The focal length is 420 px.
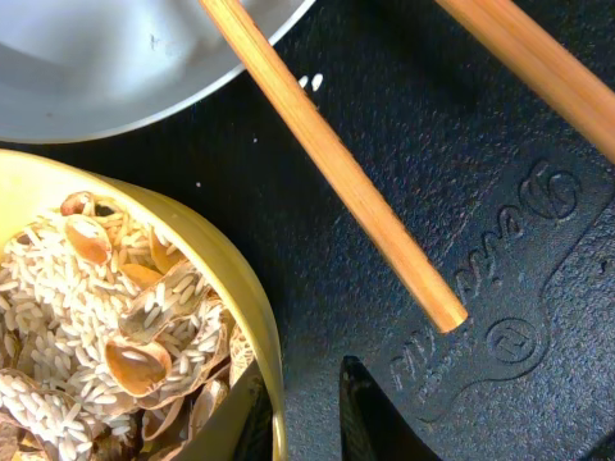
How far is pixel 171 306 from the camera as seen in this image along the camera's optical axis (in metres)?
0.104

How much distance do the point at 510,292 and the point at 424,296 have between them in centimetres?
4.7

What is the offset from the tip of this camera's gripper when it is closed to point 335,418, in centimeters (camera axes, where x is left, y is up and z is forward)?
(-0.9, -2.5, 3.5)

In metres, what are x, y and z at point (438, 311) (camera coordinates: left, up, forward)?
(-0.025, -0.016, 0.080)

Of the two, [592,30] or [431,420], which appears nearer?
[592,30]

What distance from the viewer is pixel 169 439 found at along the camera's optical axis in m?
0.113

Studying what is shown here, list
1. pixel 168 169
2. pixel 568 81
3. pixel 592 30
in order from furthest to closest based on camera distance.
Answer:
pixel 168 169 > pixel 592 30 > pixel 568 81

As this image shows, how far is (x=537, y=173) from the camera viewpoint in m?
0.107

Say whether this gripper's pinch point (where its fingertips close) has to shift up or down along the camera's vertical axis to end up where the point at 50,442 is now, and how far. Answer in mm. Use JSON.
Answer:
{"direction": "down", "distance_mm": 19}

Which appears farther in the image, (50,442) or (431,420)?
(431,420)

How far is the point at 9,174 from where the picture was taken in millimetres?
100

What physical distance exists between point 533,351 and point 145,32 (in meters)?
0.140

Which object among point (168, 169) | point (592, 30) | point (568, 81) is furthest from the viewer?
point (168, 169)

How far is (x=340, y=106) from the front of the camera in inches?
4.42

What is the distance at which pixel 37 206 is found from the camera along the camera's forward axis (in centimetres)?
11.0

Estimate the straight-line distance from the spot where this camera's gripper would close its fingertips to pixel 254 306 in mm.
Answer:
20

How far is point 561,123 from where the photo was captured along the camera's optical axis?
104 millimetres

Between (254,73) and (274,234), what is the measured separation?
0.163ft

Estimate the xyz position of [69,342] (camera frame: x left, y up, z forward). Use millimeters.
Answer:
(63, -30, 109)

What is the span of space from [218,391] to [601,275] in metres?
0.105

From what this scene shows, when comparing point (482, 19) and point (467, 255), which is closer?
point (482, 19)

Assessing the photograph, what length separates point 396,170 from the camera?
11.3 cm

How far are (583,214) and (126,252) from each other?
120 mm

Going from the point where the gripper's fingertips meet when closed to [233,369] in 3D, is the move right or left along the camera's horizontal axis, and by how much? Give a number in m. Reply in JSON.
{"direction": "left", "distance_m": 0.018}

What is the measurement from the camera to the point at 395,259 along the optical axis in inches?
3.22

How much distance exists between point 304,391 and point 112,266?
2.68 inches

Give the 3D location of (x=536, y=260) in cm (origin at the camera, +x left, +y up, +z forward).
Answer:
(-6.2, -0.8, 11.1)
